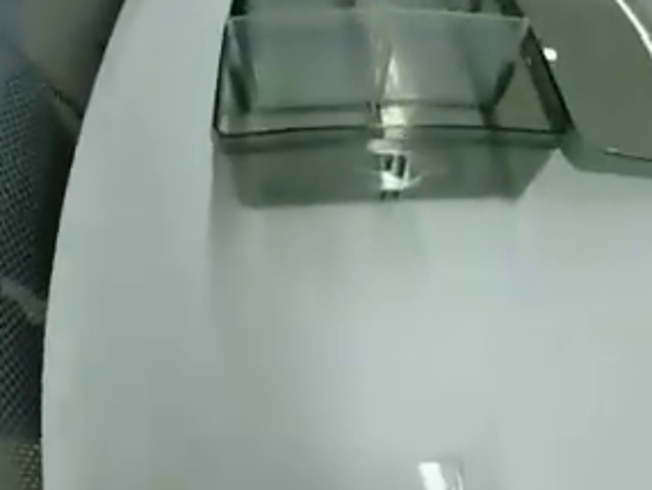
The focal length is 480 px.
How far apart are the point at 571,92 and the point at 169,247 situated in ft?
0.563

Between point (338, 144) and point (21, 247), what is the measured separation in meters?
0.172

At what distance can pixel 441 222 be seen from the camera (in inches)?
7.01

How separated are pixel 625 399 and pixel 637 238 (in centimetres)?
7.1

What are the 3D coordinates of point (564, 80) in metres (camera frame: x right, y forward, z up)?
(0.098, 0.179, 0.072)

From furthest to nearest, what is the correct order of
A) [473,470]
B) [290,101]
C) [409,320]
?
[290,101], [409,320], [473,470]

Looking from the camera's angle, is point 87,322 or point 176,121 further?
point 176,121

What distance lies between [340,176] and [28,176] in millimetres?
177

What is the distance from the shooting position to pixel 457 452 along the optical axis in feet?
0.465

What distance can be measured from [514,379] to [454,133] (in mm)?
85

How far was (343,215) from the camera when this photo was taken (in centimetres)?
18.0

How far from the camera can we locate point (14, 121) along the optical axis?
0.724 ft

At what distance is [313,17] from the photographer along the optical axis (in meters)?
0.159

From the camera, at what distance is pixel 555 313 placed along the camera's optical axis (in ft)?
0.531

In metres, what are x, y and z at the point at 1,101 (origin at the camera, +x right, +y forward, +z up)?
(-0.181, 0.217, 0.085)

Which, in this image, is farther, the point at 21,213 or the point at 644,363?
the point at 21,213

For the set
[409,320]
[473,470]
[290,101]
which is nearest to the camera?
[473,470]

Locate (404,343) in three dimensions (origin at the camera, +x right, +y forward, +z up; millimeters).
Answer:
(26, 158, -33)

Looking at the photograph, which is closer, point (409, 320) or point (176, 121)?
point (409, 320)

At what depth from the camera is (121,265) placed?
173mm

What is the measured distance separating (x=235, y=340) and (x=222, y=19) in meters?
0.171

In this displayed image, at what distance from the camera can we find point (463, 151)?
0.146 meters

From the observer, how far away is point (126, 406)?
0.150 metres
